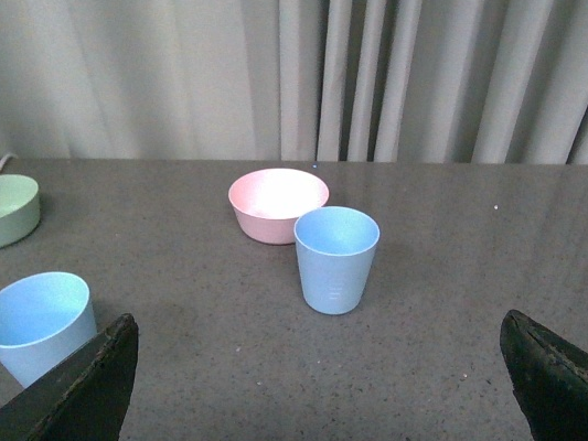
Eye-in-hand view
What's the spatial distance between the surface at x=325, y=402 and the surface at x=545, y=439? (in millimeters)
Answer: Somewhere around 272 millimeters.
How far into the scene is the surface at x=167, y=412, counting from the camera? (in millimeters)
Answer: Estimated at 329 millimeters.
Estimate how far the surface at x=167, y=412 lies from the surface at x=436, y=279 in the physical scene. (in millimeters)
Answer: I'd say 292 millimeters.
